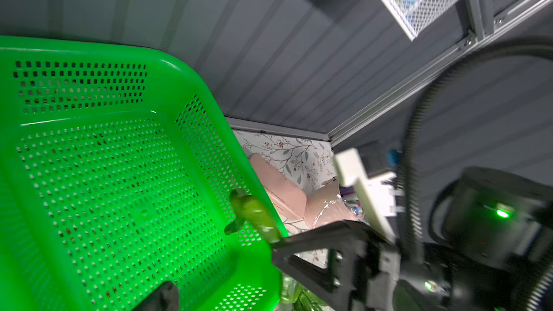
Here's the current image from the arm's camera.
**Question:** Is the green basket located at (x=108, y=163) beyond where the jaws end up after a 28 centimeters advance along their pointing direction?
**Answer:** No.

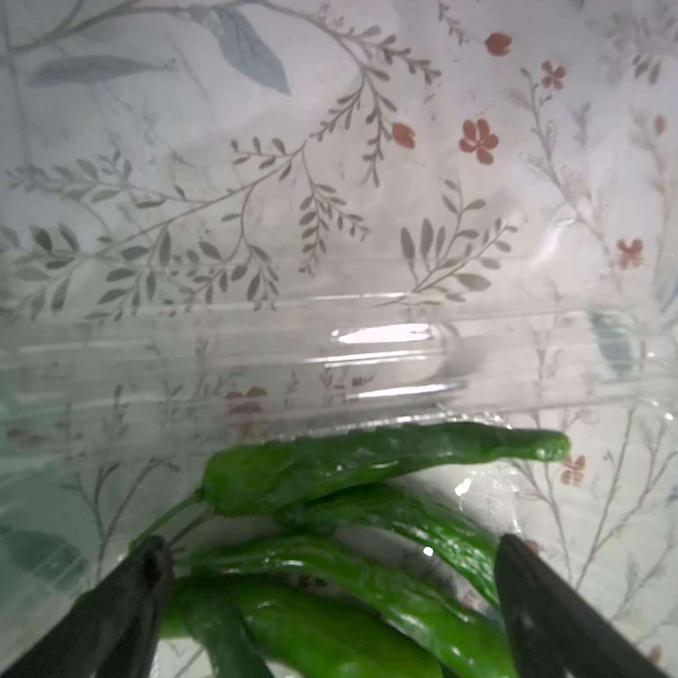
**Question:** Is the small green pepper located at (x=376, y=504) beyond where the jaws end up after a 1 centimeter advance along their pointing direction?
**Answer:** Yes.

